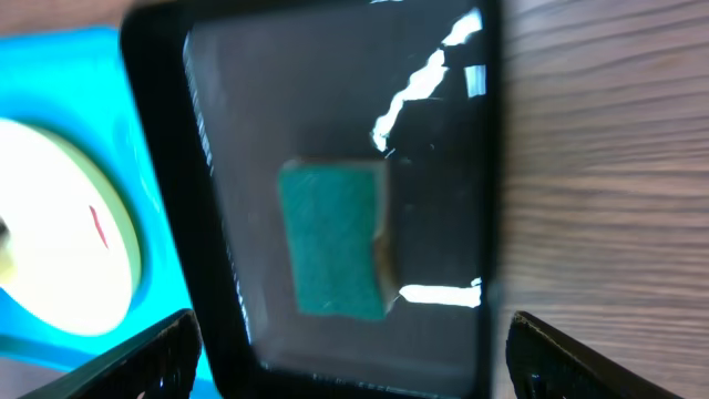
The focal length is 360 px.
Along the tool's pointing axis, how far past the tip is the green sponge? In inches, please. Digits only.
4.0
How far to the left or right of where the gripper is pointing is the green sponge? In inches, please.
left by 0.4
